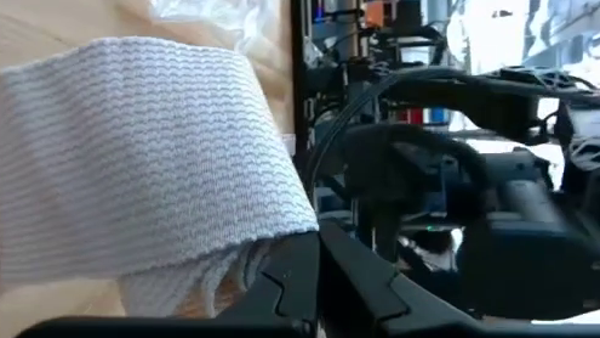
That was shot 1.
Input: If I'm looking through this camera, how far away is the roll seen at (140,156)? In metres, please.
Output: 0.115 metres
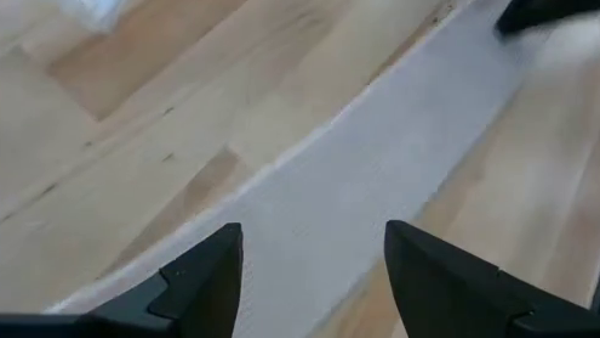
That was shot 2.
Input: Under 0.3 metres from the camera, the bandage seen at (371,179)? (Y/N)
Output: Y
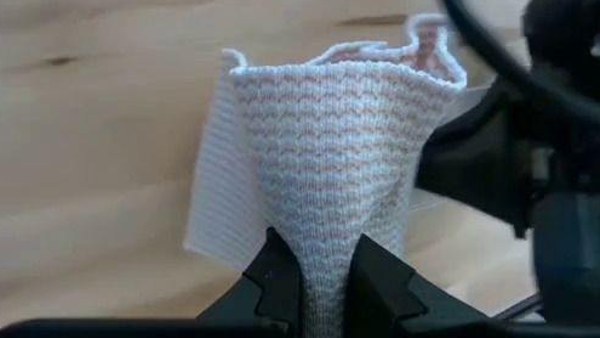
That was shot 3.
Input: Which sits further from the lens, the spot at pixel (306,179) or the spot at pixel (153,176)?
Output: The spot at pixel (153,176)
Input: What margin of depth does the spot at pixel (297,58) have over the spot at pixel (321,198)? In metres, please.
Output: 0.104 metres
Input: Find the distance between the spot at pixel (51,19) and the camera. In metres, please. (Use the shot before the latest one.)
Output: 0.154 metres
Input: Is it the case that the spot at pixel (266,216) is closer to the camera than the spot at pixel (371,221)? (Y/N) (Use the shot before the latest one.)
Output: Y
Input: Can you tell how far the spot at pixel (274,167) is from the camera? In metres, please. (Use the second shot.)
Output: 0.193 metres
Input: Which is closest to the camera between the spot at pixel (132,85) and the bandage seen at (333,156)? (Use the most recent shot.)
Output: The bandage seen at (333,156)
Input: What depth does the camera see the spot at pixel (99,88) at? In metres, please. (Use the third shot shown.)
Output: 0.150 metres
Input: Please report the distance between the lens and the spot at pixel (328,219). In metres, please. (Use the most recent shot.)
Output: 0.085 metres
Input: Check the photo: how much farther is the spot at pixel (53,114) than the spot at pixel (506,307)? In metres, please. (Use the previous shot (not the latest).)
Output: 0.086 metres
